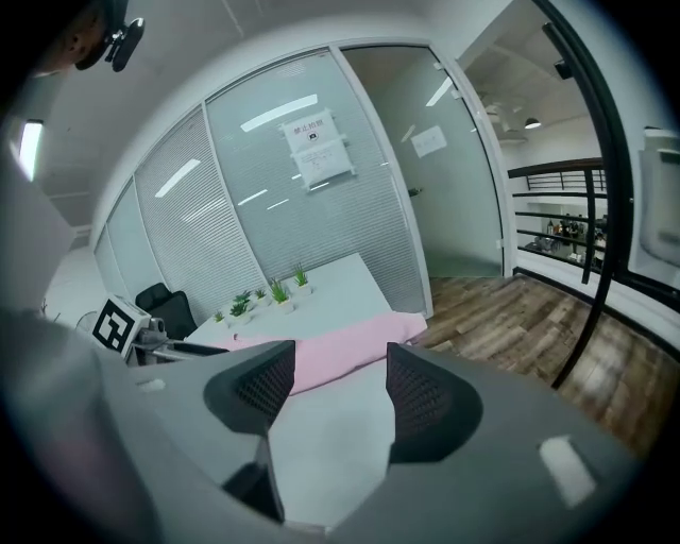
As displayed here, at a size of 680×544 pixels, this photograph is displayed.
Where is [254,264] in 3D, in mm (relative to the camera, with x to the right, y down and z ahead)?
(-615, -16, 1071)

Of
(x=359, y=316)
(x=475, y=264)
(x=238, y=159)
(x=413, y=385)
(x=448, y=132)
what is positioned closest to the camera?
(x=413, y=385)

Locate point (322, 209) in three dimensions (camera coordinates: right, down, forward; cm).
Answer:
(-11.6, -36.5, 100.4)

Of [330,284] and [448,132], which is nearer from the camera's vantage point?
[330,284]

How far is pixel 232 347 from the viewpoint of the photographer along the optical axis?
1.335ft

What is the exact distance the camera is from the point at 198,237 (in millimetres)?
1009

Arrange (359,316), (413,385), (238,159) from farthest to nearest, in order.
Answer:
(238,159)
(359,316)
(413,385)

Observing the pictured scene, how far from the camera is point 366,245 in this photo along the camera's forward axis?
1.070 metres

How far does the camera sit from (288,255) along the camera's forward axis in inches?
42.31

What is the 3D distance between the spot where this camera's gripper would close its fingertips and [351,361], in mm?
187

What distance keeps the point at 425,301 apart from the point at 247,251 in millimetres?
1416

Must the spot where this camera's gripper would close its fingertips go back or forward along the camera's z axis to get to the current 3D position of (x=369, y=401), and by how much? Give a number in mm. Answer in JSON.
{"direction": "forward", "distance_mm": 70}

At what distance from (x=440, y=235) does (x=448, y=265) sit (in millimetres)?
360

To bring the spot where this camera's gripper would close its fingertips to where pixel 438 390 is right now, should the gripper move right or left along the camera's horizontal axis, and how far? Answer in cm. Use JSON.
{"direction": "right", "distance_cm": 4.7}

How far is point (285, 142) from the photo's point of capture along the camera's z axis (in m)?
0.874

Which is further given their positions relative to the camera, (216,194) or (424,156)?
(424,156)

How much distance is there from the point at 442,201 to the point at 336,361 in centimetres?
167.4

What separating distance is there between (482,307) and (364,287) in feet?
4.109

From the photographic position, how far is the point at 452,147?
1.053 m

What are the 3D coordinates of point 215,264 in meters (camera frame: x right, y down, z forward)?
(-0.980, -0.017, 1.073)

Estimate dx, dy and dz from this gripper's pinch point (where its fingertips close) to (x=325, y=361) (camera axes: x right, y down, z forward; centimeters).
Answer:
(-2.1, 12.6, 16.7)

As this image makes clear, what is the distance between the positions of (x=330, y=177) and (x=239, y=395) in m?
1.095

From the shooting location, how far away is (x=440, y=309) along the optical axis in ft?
4.157

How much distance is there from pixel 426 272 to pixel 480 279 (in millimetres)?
837

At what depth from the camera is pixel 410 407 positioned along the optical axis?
0.064 m

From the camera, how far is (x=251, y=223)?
1.012 m

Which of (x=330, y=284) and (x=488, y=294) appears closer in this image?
(x=330, y=284)
